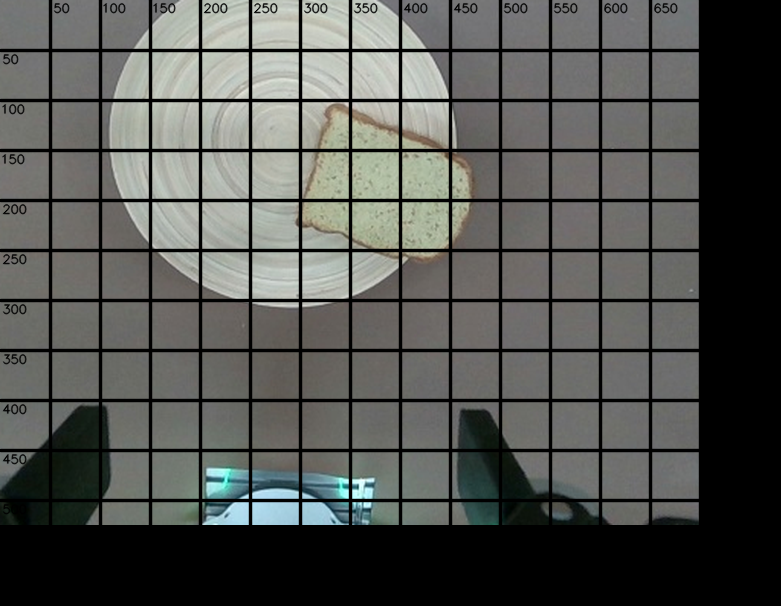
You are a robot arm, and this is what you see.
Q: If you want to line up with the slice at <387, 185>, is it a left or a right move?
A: right
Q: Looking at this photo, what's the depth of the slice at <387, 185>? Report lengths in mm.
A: 512
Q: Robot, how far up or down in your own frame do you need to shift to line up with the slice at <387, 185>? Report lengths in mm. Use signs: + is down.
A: -42
